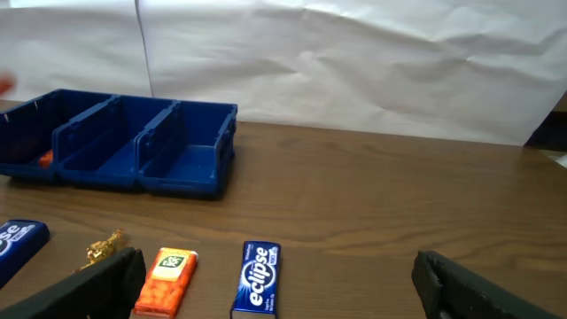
Question: Which side of the frame, left or right, holds the orange box @ column 170, row 274?
Answer: left

Question: Say someone nudges the orange box @ column 170, row 274 straight away from the middle of the picture. Would it slide left or right?
Answer: left

